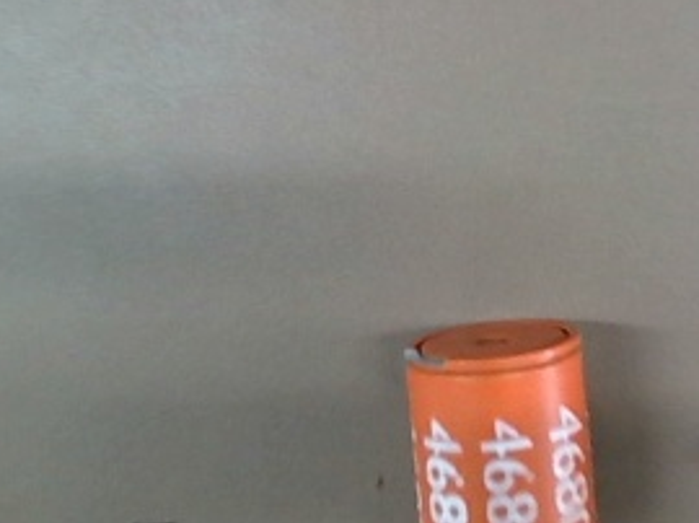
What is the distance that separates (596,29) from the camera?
0.26m

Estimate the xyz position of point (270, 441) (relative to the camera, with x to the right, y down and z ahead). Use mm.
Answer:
(-21, 51, 303)

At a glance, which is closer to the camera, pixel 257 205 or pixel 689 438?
pixel 689 438

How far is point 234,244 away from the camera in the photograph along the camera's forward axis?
297mm

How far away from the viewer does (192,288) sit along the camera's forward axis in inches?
11.92

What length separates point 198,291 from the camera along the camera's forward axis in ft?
0.99

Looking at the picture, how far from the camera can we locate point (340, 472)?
299mm

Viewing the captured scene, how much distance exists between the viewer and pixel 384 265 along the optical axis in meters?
0.29

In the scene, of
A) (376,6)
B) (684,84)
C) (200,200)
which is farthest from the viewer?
(200,200)

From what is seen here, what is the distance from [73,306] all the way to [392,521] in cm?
11.1

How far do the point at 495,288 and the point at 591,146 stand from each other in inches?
1.88

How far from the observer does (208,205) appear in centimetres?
29.8

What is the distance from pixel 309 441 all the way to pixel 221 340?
38 millimetres

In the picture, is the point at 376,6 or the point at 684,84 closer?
the point at 684,84

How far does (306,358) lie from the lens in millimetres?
297

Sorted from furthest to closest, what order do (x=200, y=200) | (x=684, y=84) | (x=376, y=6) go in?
(x=200, y=200) → (x=376, y=6) → (x=684, y=84)

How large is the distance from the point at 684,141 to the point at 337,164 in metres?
0.10

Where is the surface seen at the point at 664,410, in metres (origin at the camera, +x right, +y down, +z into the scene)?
(0.086, 0.041, 0.271)

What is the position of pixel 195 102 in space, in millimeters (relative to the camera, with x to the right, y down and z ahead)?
(-42, -46, 294)

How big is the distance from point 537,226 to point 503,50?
0.05 m

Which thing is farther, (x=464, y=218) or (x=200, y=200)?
(x=200, y=200)

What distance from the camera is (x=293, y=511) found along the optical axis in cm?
30.5

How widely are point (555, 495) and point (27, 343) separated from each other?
0.536ft
